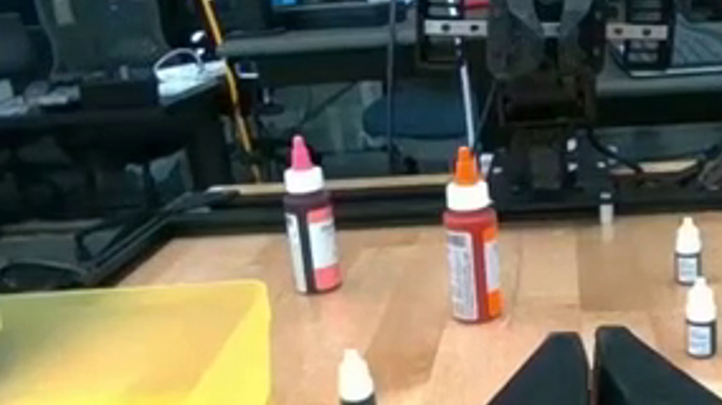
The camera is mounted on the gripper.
For pixel <558, 186> and pixel <181, 386>, how much farther from the camera is the first? ~21.6 cm.
For pixel <259, 11> and pixel <644, 49>, how much farther from the camera is the first? ~67.5 cm.
For pixel <206, 59> and pixel <586, 3>, how much farther from the camera is the first? ~213.9 cm.
Looking at this photo, what's the depth of pixel <29, 62>? ~267.0 cm.
